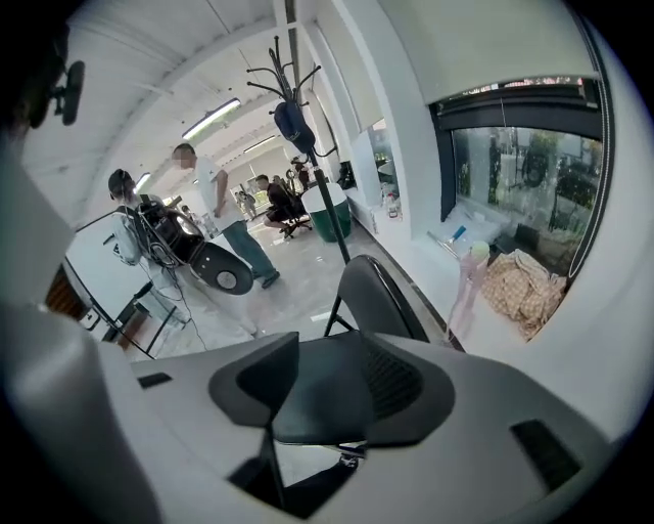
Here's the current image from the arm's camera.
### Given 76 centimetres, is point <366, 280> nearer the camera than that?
Yes

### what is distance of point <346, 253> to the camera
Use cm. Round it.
Approx. 110 centimetres

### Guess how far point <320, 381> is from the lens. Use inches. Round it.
Approx. 18 inches

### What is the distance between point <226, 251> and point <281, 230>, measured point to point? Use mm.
Approx. 2135 millimetres

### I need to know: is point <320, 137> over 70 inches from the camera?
Yes

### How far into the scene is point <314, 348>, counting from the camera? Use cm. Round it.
Approx. 59 centimetres

